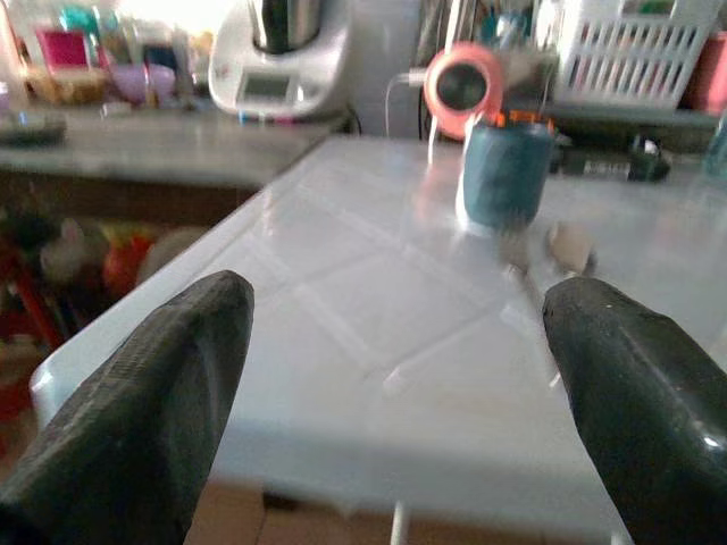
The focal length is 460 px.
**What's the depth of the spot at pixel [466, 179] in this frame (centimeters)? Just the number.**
42

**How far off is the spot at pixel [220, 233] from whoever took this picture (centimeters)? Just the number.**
40

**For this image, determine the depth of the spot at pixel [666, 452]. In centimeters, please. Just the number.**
6

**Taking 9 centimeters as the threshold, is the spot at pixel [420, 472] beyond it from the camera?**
yes

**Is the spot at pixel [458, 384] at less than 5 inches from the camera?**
no

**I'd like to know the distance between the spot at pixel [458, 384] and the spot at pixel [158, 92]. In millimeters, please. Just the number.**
1080

